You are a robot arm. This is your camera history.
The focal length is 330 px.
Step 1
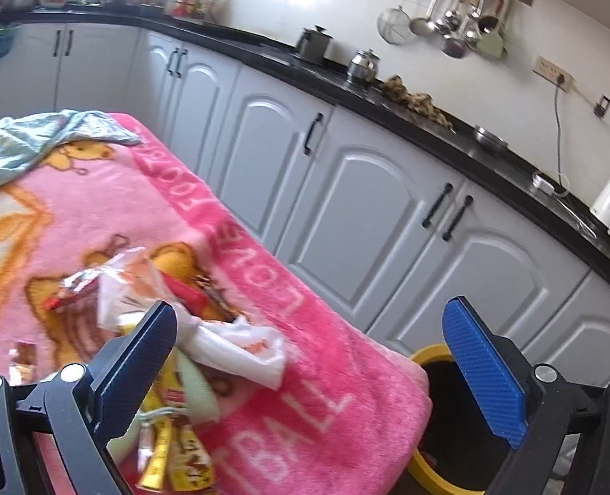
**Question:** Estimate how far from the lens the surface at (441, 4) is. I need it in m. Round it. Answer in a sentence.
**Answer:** The camera is 0.98 metres from the surface at (441, 4).

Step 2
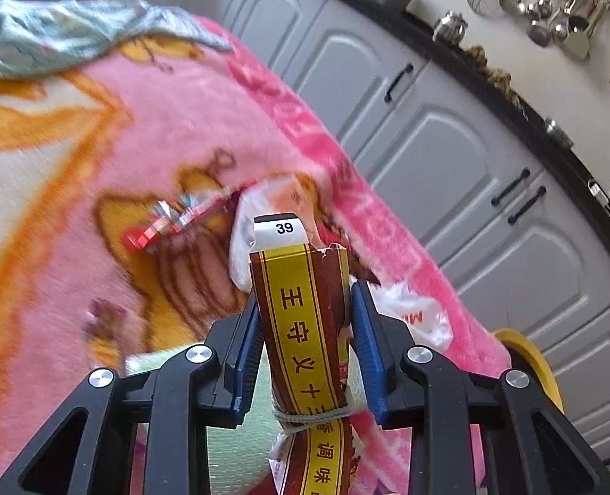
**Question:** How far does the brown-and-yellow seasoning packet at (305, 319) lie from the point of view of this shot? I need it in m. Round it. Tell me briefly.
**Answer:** 0.10 metres from the camera.

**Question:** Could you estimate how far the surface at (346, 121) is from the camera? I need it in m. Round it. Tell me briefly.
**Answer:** Looks like 0.92 metres.

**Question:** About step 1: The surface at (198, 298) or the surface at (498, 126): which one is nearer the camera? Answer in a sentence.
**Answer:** The surface at (198, 298) is closer to the camera.

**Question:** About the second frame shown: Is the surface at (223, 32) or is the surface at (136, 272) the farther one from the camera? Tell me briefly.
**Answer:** the surface at (223, 32)

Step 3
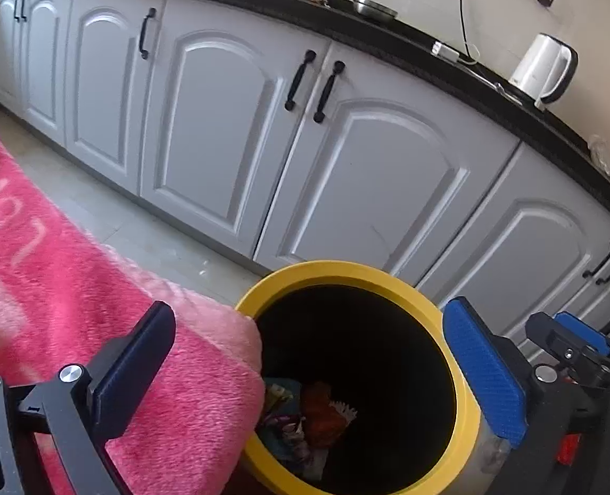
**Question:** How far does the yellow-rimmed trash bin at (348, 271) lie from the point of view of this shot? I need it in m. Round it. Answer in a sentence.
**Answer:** It's 0.37 metres away.

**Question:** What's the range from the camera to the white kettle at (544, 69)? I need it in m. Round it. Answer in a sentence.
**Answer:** I'd say 0.63 metres.

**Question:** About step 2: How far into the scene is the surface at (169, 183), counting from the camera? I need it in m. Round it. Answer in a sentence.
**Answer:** I'd estimate 0.24 metres.

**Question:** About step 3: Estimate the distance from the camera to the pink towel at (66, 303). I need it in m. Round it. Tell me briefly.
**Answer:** Around 0.17 metres.

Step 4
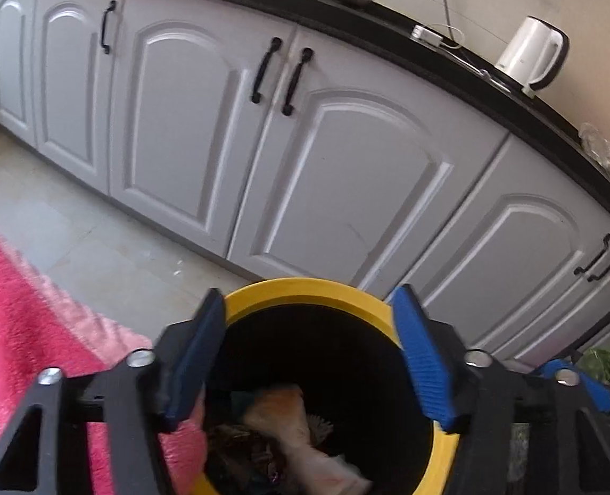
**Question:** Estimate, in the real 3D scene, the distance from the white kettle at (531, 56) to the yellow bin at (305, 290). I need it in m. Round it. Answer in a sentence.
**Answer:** My estimate is 0.85 metres.

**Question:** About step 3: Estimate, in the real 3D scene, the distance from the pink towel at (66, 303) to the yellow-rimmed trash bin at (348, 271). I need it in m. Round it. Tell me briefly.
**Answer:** Approximately 0.29 metres.

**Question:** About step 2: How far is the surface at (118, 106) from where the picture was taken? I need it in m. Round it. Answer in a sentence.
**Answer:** The depth is 0.26 metres.

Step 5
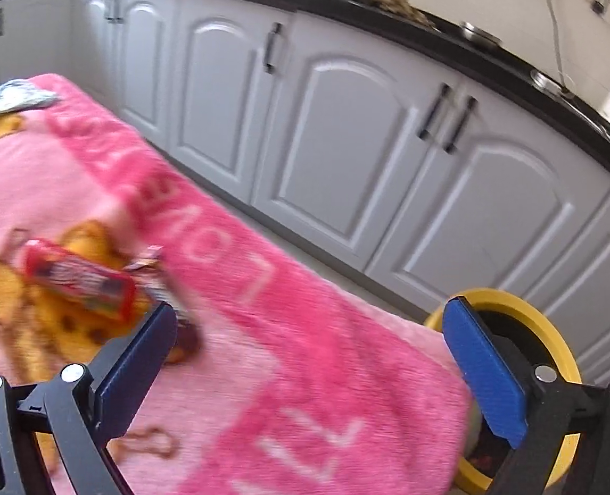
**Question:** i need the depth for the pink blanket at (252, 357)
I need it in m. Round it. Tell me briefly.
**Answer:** 0.21 metres or so.

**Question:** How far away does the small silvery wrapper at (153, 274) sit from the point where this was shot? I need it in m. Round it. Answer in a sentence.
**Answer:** It's roughly 0.22 metres from the lens.

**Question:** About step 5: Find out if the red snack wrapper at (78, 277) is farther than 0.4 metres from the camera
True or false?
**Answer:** False.

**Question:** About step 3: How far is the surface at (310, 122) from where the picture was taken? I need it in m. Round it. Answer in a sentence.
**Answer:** The surface at (310, 122) sits about 0.60 metres away.

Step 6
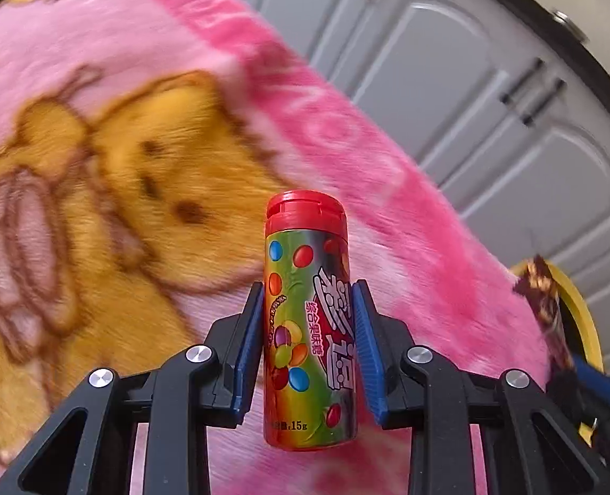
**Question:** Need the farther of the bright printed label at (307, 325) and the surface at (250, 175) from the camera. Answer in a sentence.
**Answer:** The more distant is the surface at (250, 175).

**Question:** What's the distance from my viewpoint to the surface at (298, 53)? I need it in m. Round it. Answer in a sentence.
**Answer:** The surface at (298, 53) sits about 0.79 metres away.

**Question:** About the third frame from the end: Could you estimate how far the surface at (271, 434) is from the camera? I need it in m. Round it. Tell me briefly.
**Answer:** 0.39 metres or so.

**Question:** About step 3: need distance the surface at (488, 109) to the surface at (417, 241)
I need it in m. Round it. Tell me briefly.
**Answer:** ~0.32 metres

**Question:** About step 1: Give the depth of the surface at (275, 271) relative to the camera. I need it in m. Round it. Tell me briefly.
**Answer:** About 0.41 metres.

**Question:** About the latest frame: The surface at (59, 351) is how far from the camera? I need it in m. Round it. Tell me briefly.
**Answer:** Roughly 0.10 metres.

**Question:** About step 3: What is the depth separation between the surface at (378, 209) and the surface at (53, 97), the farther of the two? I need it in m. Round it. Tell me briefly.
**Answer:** 0.11 metres, approximately.

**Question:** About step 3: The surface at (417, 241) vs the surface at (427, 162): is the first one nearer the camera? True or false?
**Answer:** False.

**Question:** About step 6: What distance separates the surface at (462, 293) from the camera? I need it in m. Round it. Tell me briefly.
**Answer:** Roughly 0.18 metres from the viewpoint.

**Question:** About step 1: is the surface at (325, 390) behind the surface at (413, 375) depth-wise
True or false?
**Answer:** False.

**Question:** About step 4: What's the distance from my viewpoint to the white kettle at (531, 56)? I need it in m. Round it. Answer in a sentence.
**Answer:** The depth is 0.60 metres.

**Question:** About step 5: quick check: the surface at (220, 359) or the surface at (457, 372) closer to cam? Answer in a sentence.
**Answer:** It's the surface at (220, 359).

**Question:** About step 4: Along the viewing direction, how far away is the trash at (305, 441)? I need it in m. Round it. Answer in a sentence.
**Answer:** The trash at (305, 441) sits about 0.39 metres away.

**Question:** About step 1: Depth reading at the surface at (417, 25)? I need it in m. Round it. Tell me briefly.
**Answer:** Roughly 1.06 metres.

